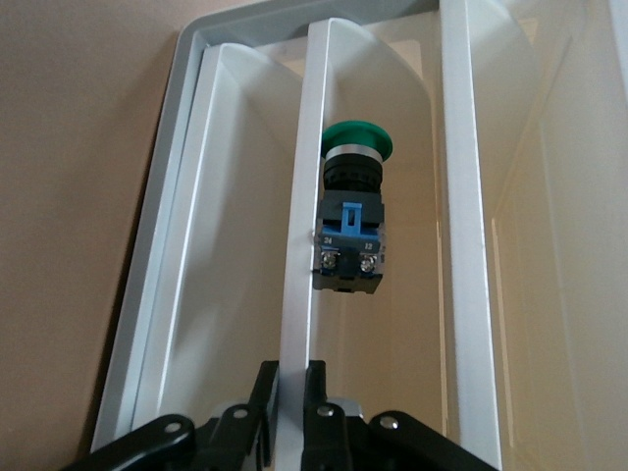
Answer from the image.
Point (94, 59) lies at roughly 16.3 cm from the camera.
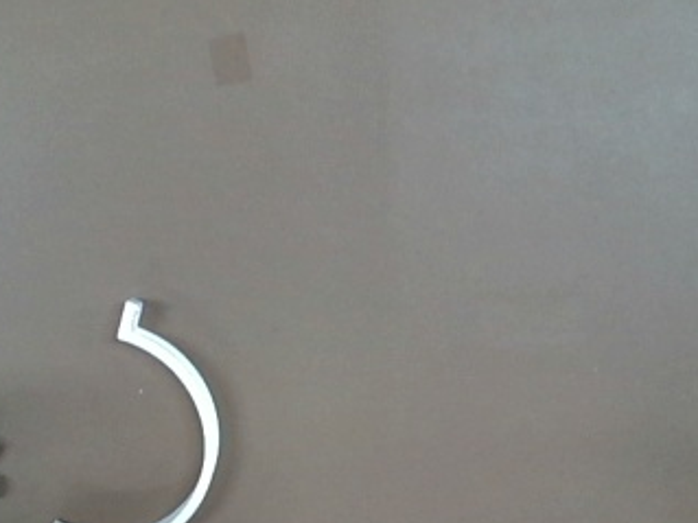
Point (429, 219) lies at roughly 56.1 cm from the camera.
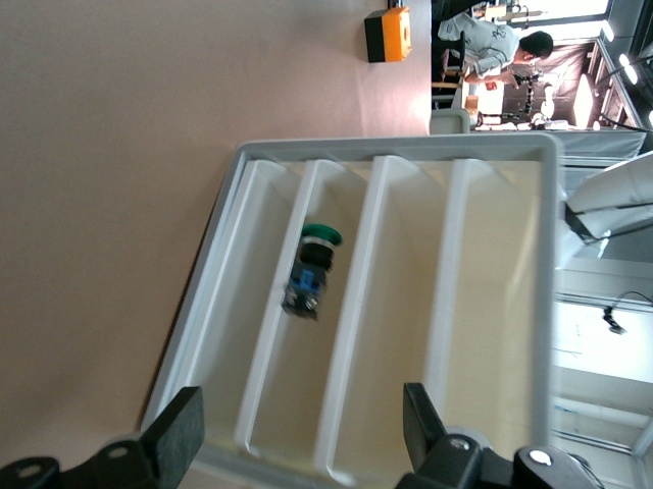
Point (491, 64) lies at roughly 256.0 cm from the camera.
